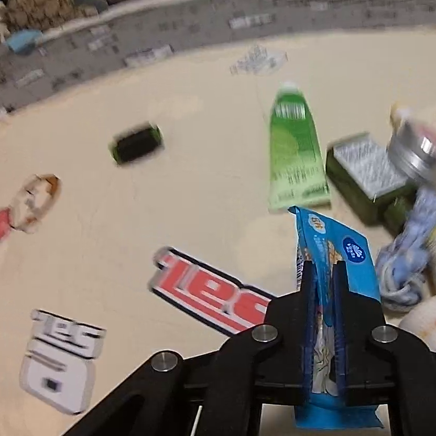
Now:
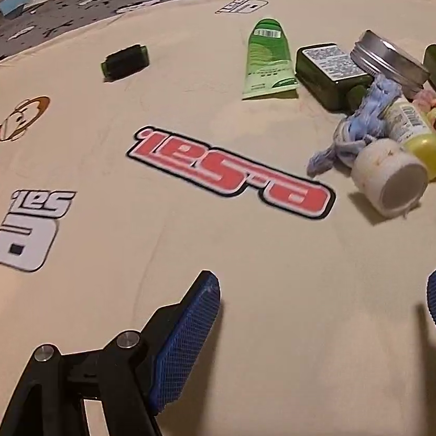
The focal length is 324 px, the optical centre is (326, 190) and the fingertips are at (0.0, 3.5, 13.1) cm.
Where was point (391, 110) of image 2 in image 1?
[435, 238]
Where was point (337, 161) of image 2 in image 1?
[382, 311]
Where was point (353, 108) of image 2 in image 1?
[393, 230]
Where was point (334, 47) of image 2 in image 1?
[368, 140]
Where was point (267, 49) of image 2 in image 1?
[292, 137]
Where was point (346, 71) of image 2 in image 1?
[384, 178]
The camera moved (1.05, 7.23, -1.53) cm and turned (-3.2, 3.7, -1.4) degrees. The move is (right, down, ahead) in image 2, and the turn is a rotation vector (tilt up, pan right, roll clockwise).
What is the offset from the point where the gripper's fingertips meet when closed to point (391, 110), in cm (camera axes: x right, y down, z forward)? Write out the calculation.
Match in image 1: (435, 238)
Lens distortion: small
With the camera's turn undone = (435, 238) rotated by (3.2, -3.7, 1.4) degrees = (411, 221)
Shift in y = 221 - 110 = 111 px
Pixels from centre = 221 - 190 = 31 px
Depth = (focal length · move down - pixels from centre · move ahead) / shift = (324 · 7.23 - 31 · (-1.53)) / 111 = (2342.52 - (-47.43)) / 111 = 2389.95 / 111 = 21.5 cm
Right of the camera ≈ 4.5 cm
Down from the camera ≈ -5.5 cm
Offset = (right, down, depth) - fingertips = (4.5, -5.5, 21.5) - (0.0, 3.5, 13.1) = (4.5, -9.0, 8.4) cm
Would closing now pinch that exact spot? no
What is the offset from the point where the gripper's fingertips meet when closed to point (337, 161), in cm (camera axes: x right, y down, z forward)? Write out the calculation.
Match in image 1: (382, 311)
Lens distortion: small
With the camera's turn undone = (382, 311) rotated by (3.2, -3.7, 1.4) degrees = (357, 291)
Shift in y = 291 - 161 = 130 px
Pixels from centre = 291 - 190 = 101 px
Depth = (focal length · move down - pixels from centre · move ahead) / shift = (324 · 7.23 - 101 · (-1.53)) / 130 = (2342.52 - (-154.53)) / 130 = 2497.05 / 130 = 19.2 cm
Right of the camera = (x - centre x) · depth / focal length = (337 - 326) · 19.2 / 324 = 0.7 cm
Down from the camera = (y - centre y) · depth / focal length = (161 - 190) · 19.2 / 324 = -1.7 cm
Offset = (right, down, depth) - fingertips = (0.7, -1.7, 19.2) - (0.0, 3.5, 13.1) = (0.7, -5.2, 6.1) cm
Would closing now pinch that exact spot? no
